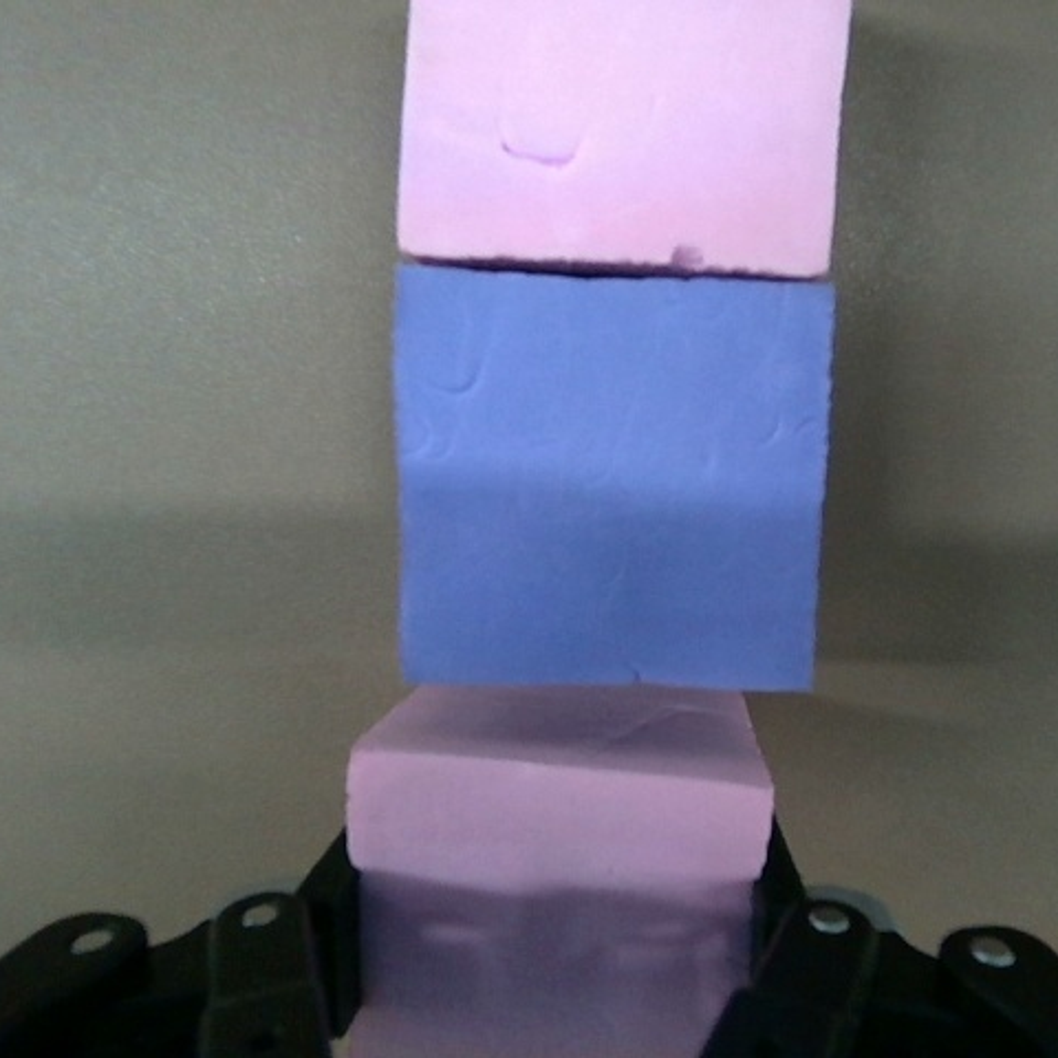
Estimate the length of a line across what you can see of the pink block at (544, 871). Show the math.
True size ≈ 5.5 cm
Edges: (362, 871), (759, 871)
Size in the image = 759 - 362 = 397 px
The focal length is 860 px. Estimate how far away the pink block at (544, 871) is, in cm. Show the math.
Depth = focal length × true size / size in the image = 860 × 5.5 / 397 = 11.9 cm
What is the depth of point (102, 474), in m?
0.176
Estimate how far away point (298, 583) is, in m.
0.179
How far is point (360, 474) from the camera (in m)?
0.176
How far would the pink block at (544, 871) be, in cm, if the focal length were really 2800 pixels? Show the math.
Depth = focal length × true size / size in the image = 2800 × 5.5 / 397 = 38.8 cm
